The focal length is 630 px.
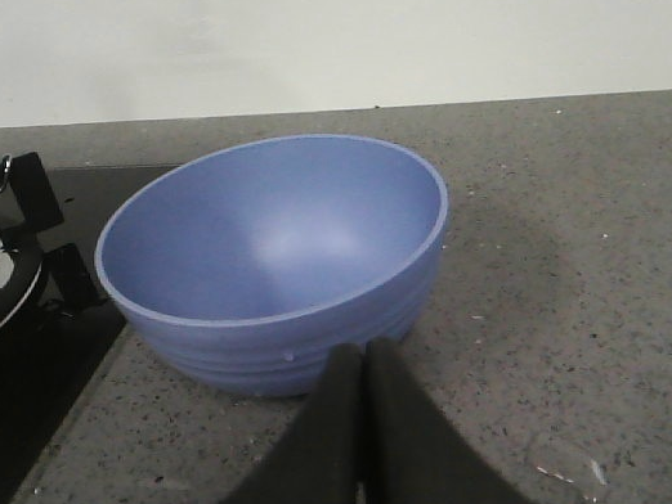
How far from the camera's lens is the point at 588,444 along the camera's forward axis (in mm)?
238

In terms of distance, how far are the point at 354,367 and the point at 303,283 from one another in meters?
0.231

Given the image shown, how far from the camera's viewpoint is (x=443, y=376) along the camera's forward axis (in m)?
0.276

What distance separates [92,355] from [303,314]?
0.158m

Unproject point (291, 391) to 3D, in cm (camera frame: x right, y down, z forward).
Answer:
(-1.7, 5.3, 24.4)

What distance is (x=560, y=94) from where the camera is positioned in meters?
0.529

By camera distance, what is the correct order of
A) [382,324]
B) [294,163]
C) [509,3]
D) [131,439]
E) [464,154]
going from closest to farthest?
[382,324] → [131,439] → [294,163] → [464,154] → [509,3]

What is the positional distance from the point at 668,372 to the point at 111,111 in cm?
50.3

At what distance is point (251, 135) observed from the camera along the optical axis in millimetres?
522

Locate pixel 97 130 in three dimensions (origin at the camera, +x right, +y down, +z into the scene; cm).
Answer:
(-21.3, -10.9, 57.4)

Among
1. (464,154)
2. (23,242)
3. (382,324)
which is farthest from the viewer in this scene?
(464,154)

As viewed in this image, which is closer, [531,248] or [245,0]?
[531,248]

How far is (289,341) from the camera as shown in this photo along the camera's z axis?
215mm

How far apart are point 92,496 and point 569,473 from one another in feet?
0.590

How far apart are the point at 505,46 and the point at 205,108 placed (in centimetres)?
26.9

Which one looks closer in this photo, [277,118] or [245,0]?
[245,0]

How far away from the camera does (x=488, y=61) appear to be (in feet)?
1.703

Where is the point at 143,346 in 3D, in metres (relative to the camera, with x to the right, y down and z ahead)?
(-0.095, 0.047, 0.324)

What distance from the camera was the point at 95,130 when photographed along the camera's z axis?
1.884 ft

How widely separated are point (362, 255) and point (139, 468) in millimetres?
142

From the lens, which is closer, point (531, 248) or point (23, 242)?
point (531, 248)

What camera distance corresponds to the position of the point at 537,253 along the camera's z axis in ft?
1.103

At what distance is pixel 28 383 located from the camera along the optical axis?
1.015 feet
